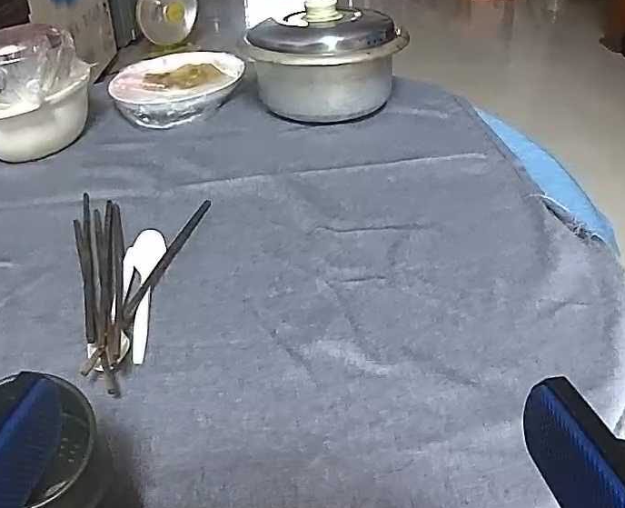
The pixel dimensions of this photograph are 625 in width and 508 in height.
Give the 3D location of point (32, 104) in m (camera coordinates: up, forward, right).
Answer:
(0.172, 0.584, -0.330)

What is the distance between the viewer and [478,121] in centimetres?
68.3

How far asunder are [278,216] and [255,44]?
25.5 cm

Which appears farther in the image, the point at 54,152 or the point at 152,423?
the point at 54,152

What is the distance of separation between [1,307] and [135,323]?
0.438 feet

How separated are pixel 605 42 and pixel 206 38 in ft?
7.844

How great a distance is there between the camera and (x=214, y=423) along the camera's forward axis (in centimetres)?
35.0

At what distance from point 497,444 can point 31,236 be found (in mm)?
459

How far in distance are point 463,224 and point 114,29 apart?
2.748 meters

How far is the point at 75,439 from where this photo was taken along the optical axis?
0.747 feet

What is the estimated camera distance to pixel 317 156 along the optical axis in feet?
2.026

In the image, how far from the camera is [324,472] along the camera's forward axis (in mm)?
321

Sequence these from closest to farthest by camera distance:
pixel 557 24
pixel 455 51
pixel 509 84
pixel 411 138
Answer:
pixel 411 138 → pixel 509 84 → pixel 455 51 → pixel 557 24

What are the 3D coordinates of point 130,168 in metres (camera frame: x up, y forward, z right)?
(0.096, 0.610, -0.207)

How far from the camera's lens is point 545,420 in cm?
9.8

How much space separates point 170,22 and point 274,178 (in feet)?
7.692

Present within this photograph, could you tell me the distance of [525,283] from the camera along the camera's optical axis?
1.448 ft

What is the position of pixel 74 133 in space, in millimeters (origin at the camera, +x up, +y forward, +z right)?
(153, 663, -307)

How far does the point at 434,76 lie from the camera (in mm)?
2405

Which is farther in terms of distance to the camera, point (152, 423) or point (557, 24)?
point (557, 24)

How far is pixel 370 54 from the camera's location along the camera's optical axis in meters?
0.621

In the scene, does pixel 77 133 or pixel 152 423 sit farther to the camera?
pixel 77 133

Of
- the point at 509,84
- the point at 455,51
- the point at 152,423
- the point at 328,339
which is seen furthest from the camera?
the point at 455,51
